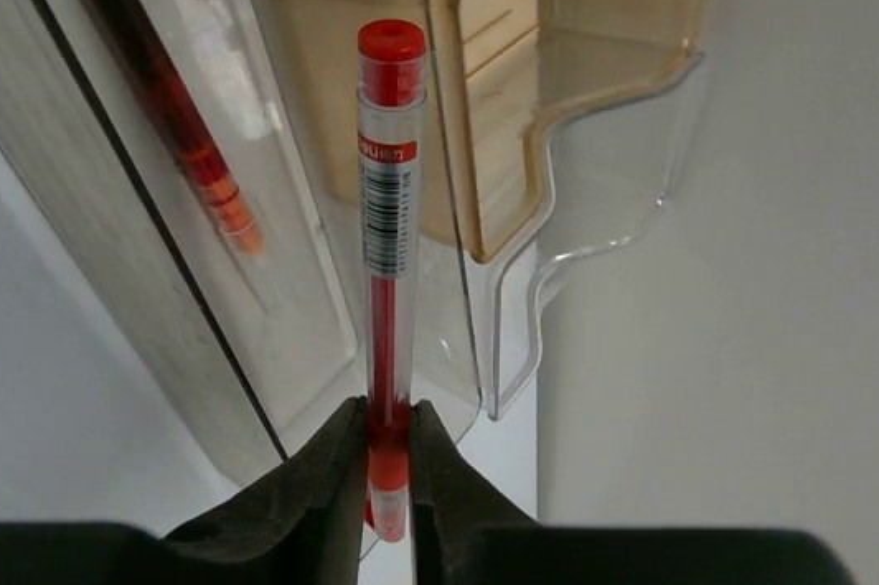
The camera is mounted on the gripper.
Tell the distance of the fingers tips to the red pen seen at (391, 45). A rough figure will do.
Approximately 0.09m.

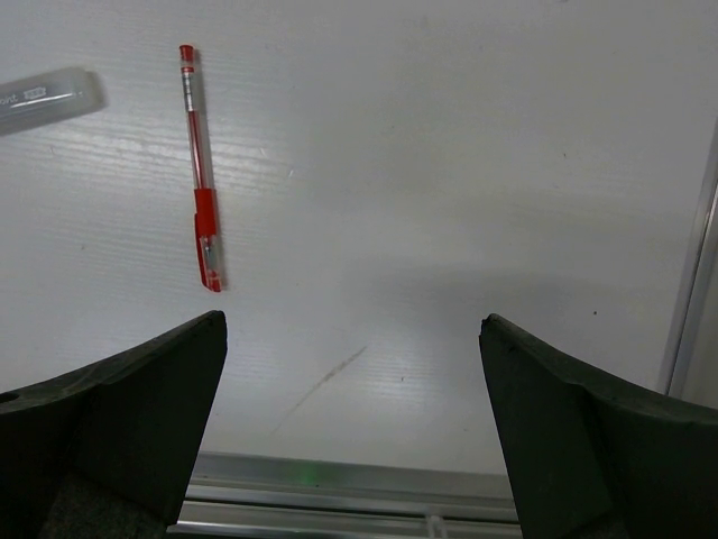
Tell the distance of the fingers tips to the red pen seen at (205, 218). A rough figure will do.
Approximately 0.17m.

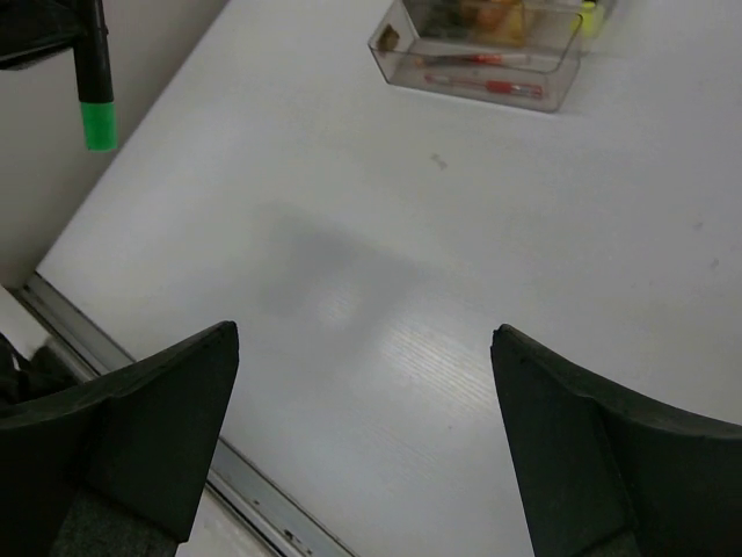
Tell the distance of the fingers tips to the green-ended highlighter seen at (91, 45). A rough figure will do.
Approximately 0.27m.

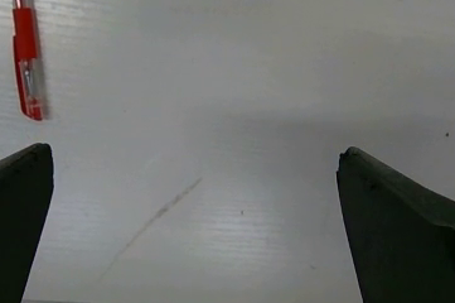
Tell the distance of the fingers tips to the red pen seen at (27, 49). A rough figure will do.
Approximately 0.18m.

